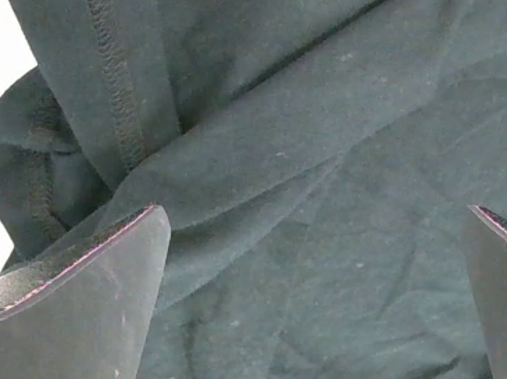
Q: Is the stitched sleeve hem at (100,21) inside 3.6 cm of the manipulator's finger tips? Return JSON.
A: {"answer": false}
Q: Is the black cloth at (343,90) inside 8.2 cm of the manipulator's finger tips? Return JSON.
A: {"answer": true}
